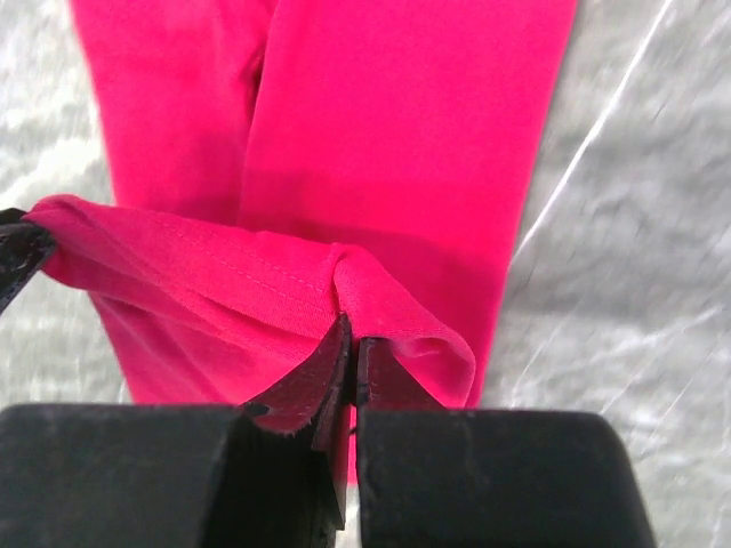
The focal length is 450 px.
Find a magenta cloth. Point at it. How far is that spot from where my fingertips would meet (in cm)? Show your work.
Where the fingertips would meet: pixel (358, 327), depth ≈ 14.9 cm
Magenta cloth: pixel (321, 159), depth ≈ 19.0 cm
Forward = object depth - fingertip depth = 19.0 - 14.9 = 4.1 cm
Right of the fingertips ≈ -1.7 cm
Down from the fingertips ≈ -6.6 cm
Total distance = sqrt(forward^2 + right^2 + down^2) = sqrt(4.1^2 + (-1.7)^2 + (-6.6)^2) = 8.0 cm
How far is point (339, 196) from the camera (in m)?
0.19
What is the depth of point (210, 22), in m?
0.18
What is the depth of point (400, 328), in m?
0.13
